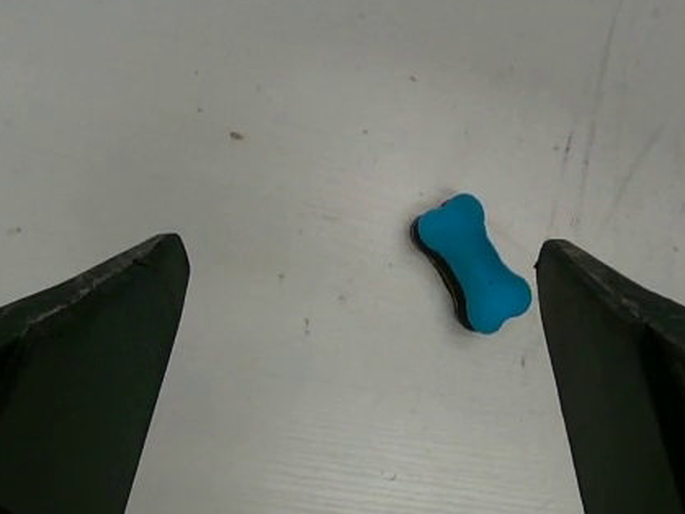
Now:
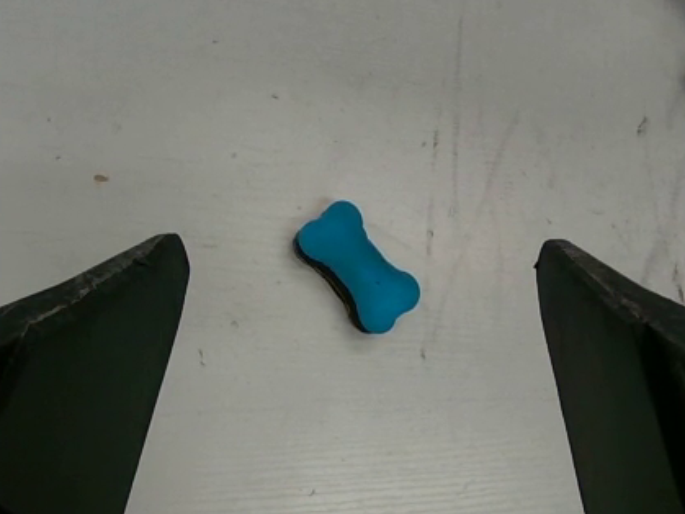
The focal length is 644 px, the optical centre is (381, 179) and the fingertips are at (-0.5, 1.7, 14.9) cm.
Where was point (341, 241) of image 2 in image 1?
[459, 235]
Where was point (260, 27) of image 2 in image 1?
[408, 6]
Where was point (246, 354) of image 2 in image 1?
[349, 330]
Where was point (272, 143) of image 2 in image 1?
[404, 125]
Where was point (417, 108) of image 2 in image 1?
[554, 110]
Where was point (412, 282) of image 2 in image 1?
[525, 287]
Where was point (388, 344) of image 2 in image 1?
[490, 346]
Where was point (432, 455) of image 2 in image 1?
[517, 465]
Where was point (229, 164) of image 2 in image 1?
[359, 140]
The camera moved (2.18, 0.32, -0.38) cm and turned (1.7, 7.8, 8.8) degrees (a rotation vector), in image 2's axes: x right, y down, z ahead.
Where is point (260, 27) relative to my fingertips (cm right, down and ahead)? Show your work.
Match in image 1: (408, 6)
Lens distortion: small
Corrected for the turn = (408, 6) rotated by (-1.7, -7.8, -8.8) degrees = (295, 30)
Parallax in x = 295 − 260 = 35 px
Pixels from centre = 295 − 381 = -86 px
Depth = (focal length × move right − pixels from centre × move ahead) ÷ parallax = (644 × 2.18 − (-86) × (-0.38)) ÷ 35 = (1403.92 − 32.68) ÷ 35 = 1371.24 ÷ 35 = 39.2 cm
Right of the camera = (x − centre x) × depth ÷ focal length = (260 − 381) × 39.2 ÷ 644 = -7.4 cm
Down from the camera = (y − centre y) × depth ÷ focal length = (27 − 179) × 39.2 ÷ 644 = -9.3 cm
From the fingertips = (right, down, depth) − fingertips = (-7.4, -9.3, 39.2) − (-0.5, 1.7, 14.9) = (-6.9, -11.0, 24.3) cm
Would closing now pinch that exact spot? no
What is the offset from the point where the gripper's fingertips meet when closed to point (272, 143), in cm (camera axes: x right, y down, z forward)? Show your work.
Match in image 1: (404, 125)
Lens distortion: small
Corrected for the turn = (404, 125) rotated by (-1.7, -7.8, -8.8) degrees = (309, 148)
Parallax in x = 309 − 272 = 37 px
Pixels from centre = 309 − 381 = -72 px
Depth = (focal length × move right − pixels from centre × move ahead) ÷ parallax = (644 × 2.18 − (-72) × (-0.38)) ÷ 37 = (1403.92 − 27.36) ÷ 37 = 1376.56 ÷ 37 = 37.2 cm
Right of the camera = (x − centre x) × depth ÷ focal length = (272 − 381) × 37.2 ÷ 644 = -6.3 cm
Down from the camera = (y − centre y) × depth ÷ focal length = (143 − 179) × 37.2 ÷ 644 = -2.1 cm
From the fingertips = (right, down, depth) − fingertips = (-6.3, -2.1, 37.2) − (-0.5, 1.7, 14.9) = (-5.8, -3.8, 22.3) cm
Would closing now pinch that exact spot? no
